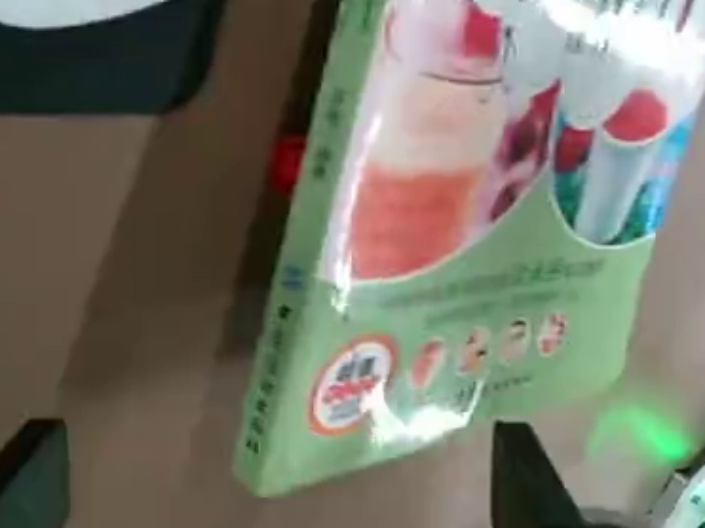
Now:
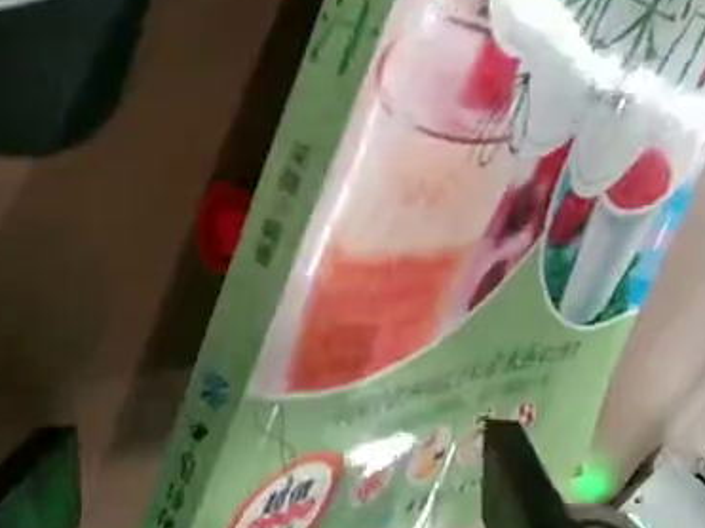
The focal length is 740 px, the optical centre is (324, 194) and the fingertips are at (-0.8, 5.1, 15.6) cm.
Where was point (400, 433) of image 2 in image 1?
[444, 328]
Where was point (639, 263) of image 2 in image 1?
[648, 190]
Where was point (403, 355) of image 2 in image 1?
[438, 257]
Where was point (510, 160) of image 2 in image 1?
[506, 98]
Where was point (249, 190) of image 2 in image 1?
[305, 132]
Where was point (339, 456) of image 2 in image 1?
[394, 340]
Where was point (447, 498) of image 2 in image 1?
[491, 393]
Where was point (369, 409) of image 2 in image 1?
[414, 302]
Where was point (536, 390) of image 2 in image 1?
[566, 302]
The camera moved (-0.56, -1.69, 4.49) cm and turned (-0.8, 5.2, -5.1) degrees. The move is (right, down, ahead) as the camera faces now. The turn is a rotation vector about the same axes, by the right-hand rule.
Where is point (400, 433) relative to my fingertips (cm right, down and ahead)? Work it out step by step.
Same point in image 1: (444, 328)
Lens distortion: small
Corrected for the turn = (444, 328) rotated by (0.8, -5.2, 5.1) degrees = (364, 323)
Parallax in y = 323 - 433 = -110 px
Pixels from centre = 323 - 194 = 129 px
Depth = (focal length * move down - pixels from centre * move ahead) / parallax = (740 * (-1.69) - 129 * 4.49) / (-110) = (-1250.6 - 579.21) / (-110) = -1829.81 / (-110) = 16.6 cm
Right of the camera = (x - centre x) * depth / focal length = (400 - 324) * 16.6 / 740 = 1.7 cm
Down from the camera = (y - centre y) * depth / focal length = (433 - 194) * 16.6 / 740 = 5.4 cm
Offset = (right, down, depth) - fingertips = (1.7, 5.4, 16.6) - (-0.8, 5.1, 15.6) = (2.5, 0.3, 1.0) cm
Would the fingertips close on that exact spot? maybe
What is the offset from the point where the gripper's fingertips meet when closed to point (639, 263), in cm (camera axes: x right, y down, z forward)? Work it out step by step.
Same point in image 1: (648, 190)
Lens distortion: small
Corrected for the turn = (648, 190) rotated by (0.8, -5.2, 5.1) degrees = (570, 205)
Parallax in x = 570 - 639 = -69 px
Pixels from centre = 570 - 324 = 246 px
Depth = (focal length * move right - pixels from centre * move ahead) / parallax = (740 * (-0.56) - 246 * 4.49) / (-69) = (-414.4 - 1104.54) / (-69) = -1518.94 / (-69) = 22.0 cm
Right of the camera = (x - centre x) * depth / focal length = (639 - 324) * 22.0 / 740 = 9.4 cm
Down from the camera = (y - centre y) * depth / focal length = (263 - 194) * 22.0 / 740 = 2.1 cm
Offset = (right, down, depth) - fingertips = (9.4, 2.1, 22.0) - (-0.8, 5.1, 15.6) = (10.2, -3.0, 6.4) cm
Would the fingertips close on that exact spot? no
